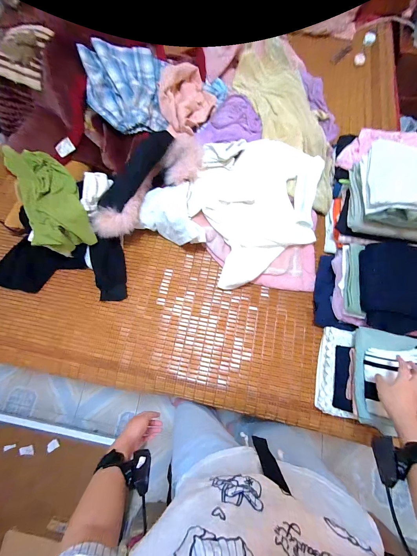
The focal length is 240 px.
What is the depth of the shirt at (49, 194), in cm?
82.7
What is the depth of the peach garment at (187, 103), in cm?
95.3
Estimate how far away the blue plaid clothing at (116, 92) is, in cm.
93.0
